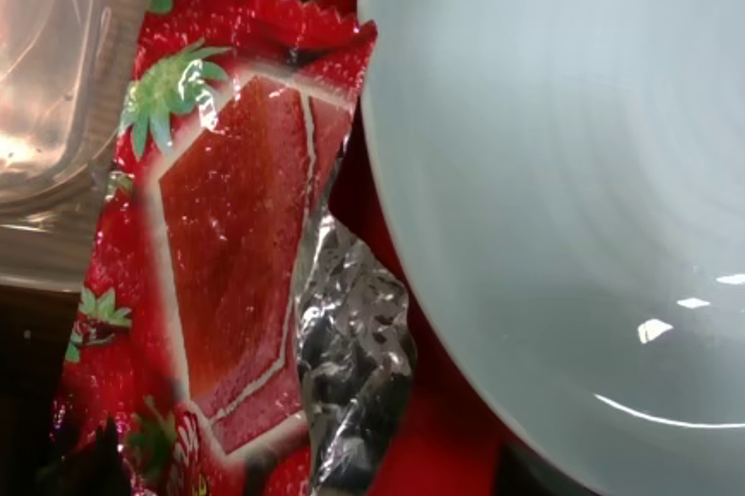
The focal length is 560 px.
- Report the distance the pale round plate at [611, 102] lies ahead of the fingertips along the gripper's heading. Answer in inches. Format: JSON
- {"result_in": 1.9}
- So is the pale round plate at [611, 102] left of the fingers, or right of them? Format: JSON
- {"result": "right"}
